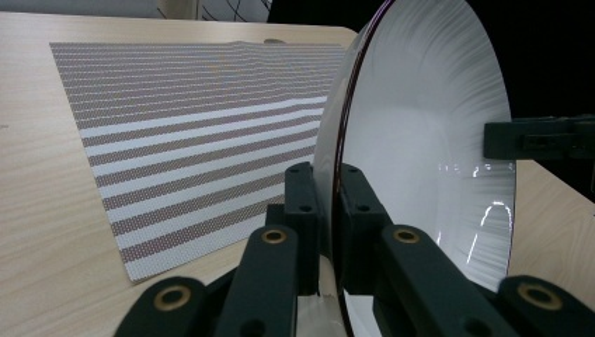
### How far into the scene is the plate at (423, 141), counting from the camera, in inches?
6.5 inches

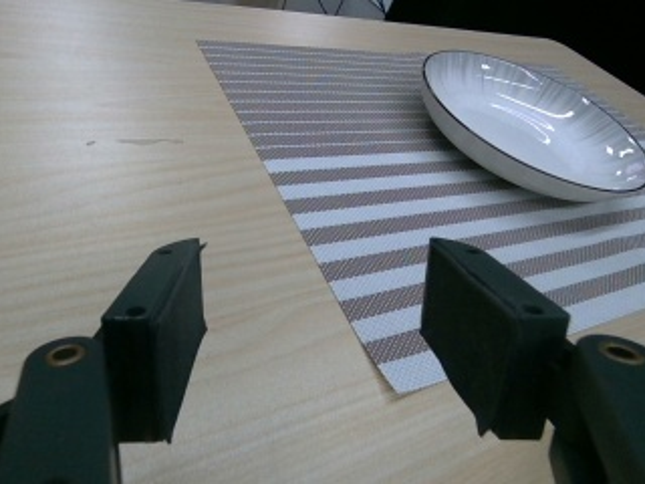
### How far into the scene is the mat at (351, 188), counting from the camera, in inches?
10.6 inches

